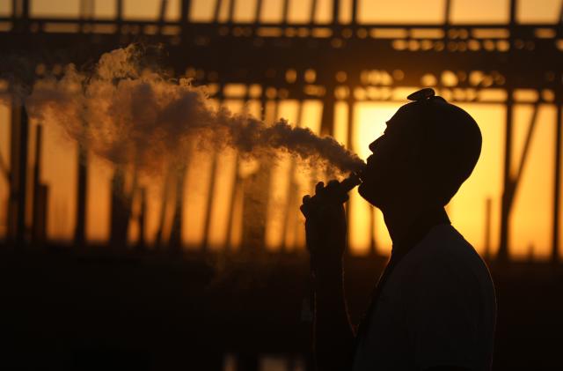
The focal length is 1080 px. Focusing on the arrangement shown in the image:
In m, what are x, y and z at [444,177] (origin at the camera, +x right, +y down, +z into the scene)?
(0.45, -0.02, 2.99)

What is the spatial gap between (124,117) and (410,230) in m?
3.22

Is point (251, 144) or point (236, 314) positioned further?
point (236, 314)

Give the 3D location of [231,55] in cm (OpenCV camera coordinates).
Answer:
(-90, -233, 1942)

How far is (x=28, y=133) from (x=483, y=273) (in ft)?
69.3

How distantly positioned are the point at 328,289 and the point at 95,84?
3.27 m

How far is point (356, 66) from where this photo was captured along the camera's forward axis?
19.6 meters

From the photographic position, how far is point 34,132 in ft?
81.4

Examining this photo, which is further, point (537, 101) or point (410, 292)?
point (537, 101)

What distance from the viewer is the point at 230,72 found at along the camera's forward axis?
19.8 m

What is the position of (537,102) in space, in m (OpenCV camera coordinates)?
(4.97, -1.60, 20.89)

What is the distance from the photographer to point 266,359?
1844 cm

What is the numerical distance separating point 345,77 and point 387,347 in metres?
17.6

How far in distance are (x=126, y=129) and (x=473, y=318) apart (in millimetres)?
3636

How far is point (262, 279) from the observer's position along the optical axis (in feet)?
61.3

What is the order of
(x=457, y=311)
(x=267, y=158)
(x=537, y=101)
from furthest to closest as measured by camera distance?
(x=537, y=101) → (x=267, y=158) → (x=457, y=311)

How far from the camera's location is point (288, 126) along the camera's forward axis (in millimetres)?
5074

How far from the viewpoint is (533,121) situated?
23.0 m

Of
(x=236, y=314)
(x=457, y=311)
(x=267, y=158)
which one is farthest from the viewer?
(x=236, y=314)

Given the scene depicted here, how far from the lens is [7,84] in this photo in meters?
7.46

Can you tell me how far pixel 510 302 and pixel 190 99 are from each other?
13.1 metres

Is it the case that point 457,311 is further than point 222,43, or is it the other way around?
point 222,43

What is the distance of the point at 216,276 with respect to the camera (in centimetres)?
1880
